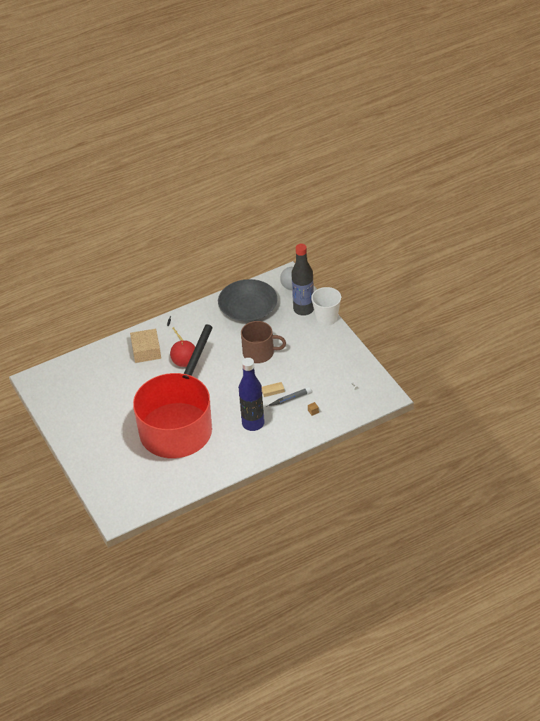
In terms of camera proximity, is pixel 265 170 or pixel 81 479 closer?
pixel 81 479

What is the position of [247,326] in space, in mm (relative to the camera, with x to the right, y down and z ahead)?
(-61, -94, 4093)

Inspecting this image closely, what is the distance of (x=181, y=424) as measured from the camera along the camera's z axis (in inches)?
155.16

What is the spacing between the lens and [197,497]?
377.2 cm

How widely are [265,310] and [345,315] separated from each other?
1.09 m

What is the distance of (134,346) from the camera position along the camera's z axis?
13.445 ft

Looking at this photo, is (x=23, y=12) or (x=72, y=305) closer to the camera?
(x=72, y=305)

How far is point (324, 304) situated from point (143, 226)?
163.5 cm

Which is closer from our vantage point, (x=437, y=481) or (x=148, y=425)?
(x=148, y=425)

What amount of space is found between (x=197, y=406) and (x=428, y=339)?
4.655 feet

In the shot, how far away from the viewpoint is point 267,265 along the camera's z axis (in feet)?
17.98

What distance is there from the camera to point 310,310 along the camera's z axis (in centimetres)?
420.8

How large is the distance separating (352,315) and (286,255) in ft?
1.32

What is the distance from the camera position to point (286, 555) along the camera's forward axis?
4.56 m

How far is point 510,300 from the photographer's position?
17.345 ft

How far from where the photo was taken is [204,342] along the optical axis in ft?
13.03

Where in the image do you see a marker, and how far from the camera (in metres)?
(291,396), 3.978 metres

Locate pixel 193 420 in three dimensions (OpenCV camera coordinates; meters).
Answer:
(-0.203, 0.160, 3.949)

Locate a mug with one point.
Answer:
[259,341]
